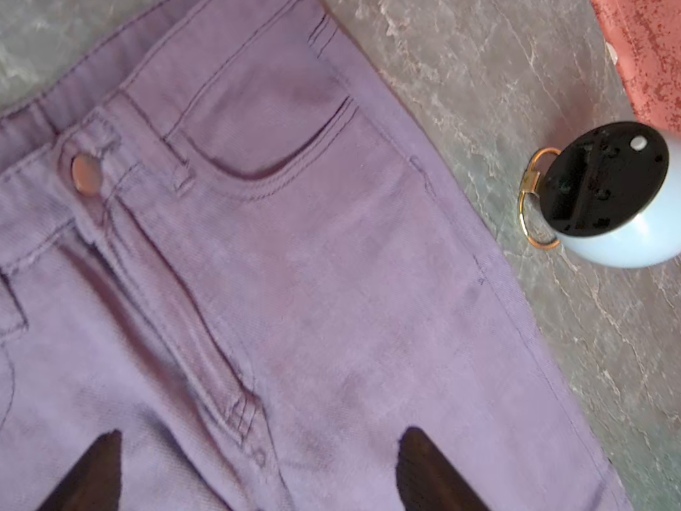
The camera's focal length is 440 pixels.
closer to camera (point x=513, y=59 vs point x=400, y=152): point x=400, y=152
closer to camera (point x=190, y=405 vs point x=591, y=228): point x=190, y=405
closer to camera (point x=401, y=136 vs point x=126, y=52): point x=126, y=52
